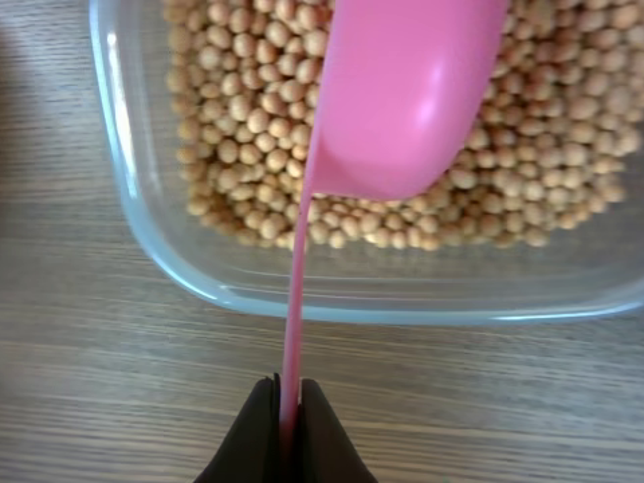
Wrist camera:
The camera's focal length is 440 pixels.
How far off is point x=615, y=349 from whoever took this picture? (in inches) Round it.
Roughly 8 inches.

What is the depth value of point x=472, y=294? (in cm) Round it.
Roughly 13 centimetres.

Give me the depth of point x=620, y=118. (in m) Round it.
Roughly 0.13 metres.

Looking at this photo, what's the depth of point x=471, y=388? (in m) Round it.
Roughly 0.21 metres.

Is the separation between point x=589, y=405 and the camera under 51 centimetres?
Yes.

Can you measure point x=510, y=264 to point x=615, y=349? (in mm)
Roughly 105 millimetres.

